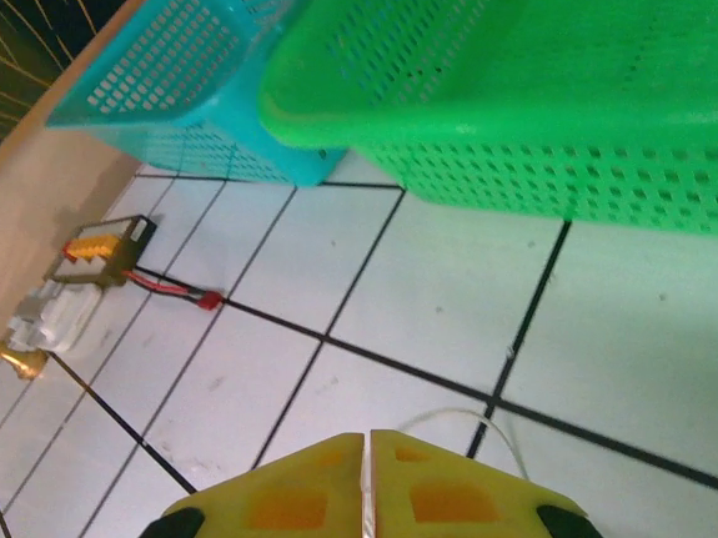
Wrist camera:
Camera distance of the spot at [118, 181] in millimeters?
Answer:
624
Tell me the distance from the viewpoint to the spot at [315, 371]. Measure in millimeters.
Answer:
251
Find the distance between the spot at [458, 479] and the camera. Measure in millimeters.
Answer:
71
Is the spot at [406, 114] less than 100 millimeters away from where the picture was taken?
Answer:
no
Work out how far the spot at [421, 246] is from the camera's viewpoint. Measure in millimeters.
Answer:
257
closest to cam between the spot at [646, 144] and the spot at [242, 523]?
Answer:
spot at [242, 523]
